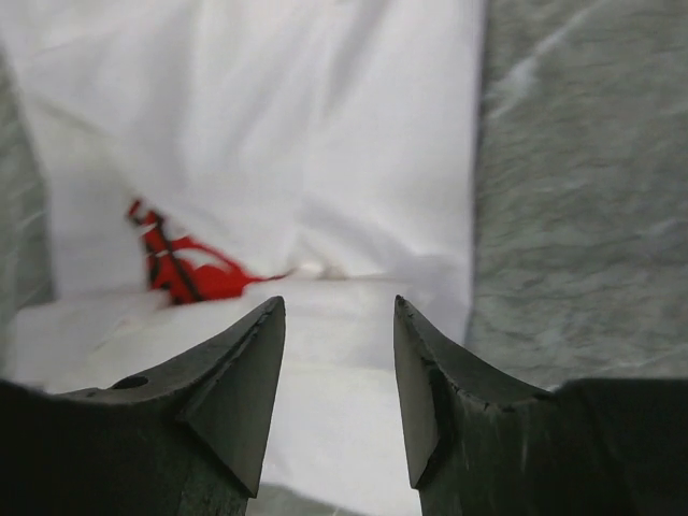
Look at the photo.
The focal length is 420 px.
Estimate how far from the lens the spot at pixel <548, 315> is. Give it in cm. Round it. 23 centimeters
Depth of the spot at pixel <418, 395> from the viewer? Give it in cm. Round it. 9 centimeters
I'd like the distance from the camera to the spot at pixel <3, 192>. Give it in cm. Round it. 30 centimeters
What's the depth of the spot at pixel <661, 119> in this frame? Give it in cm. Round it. 20 centimeters
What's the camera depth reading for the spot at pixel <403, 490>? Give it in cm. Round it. 25 centimeters
